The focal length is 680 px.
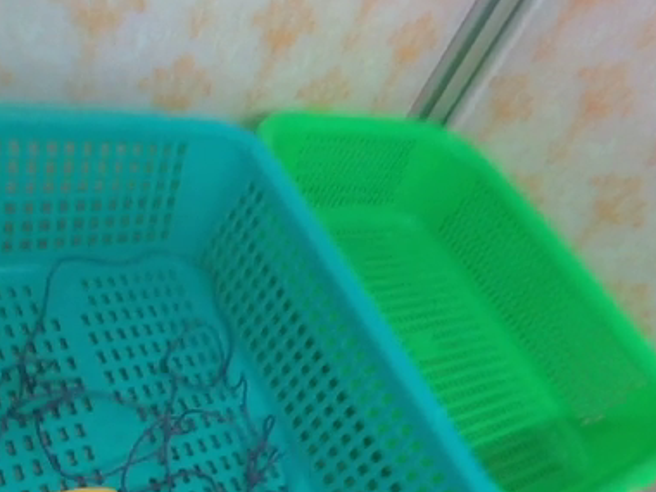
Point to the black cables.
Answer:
[133,442]

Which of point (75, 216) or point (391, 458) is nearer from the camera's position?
point (391, 458)

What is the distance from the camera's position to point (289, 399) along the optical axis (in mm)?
440

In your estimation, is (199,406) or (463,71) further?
(463,71)

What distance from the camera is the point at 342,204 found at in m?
0.643

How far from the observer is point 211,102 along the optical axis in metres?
0.540

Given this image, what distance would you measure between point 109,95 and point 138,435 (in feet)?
0.763

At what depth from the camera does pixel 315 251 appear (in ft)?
1.425

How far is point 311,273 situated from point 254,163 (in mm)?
95

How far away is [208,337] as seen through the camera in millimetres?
479

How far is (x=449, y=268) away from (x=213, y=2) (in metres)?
0.332

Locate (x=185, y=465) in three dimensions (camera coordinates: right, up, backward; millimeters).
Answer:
(-83, -129, -402)

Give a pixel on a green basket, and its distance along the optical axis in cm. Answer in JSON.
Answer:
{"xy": [599, 373], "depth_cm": 55.4}

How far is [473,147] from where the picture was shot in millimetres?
676

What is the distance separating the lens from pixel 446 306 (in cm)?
62.1

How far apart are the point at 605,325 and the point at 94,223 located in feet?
1.336

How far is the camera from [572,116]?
59.3 centimetres

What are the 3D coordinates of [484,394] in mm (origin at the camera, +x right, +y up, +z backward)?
(131, -124, -556)

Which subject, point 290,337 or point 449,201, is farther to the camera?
point 449,201
